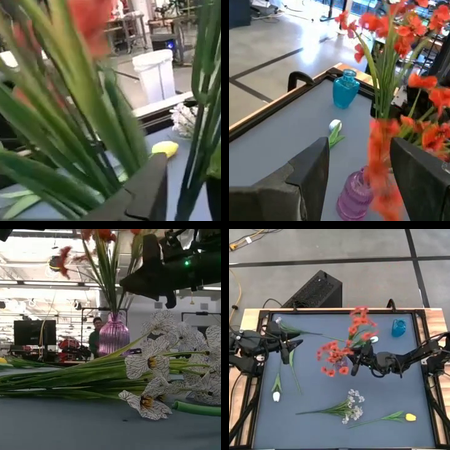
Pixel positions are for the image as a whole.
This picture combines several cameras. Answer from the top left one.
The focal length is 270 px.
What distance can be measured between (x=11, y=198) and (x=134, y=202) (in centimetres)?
46.0

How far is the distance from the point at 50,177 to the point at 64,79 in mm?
39

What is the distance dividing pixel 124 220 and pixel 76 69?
0.068 meters

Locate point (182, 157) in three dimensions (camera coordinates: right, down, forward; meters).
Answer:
(0.129, 0.084, 0.468)

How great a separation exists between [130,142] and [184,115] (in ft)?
1.425

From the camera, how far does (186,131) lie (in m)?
0.528

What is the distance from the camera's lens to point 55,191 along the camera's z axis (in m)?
0.111

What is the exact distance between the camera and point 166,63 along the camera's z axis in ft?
9.874

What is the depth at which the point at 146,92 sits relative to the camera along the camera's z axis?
9.858ft

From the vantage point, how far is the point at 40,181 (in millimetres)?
109

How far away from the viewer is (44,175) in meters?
0.109

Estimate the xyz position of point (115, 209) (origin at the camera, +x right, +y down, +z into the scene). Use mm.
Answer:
(1, 23, 62)

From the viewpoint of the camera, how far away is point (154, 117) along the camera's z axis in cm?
64.6

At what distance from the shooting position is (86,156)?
114 mm

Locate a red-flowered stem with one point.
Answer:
(186,186)
